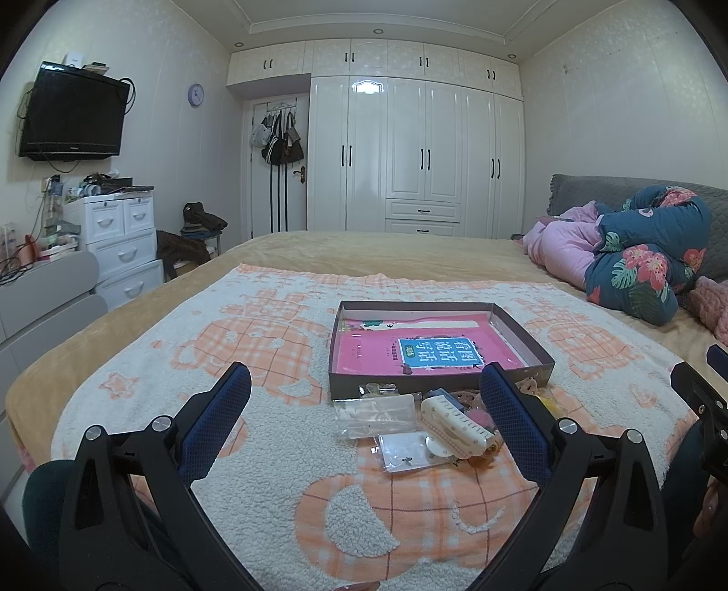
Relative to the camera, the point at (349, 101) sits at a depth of 2415 mm.
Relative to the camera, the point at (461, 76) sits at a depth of 2280 mm.
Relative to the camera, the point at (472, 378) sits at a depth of 300 mm.
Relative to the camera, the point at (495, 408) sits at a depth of 91 mm.
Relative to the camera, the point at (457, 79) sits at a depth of 2296 mm.
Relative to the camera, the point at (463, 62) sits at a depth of 2214 mm.
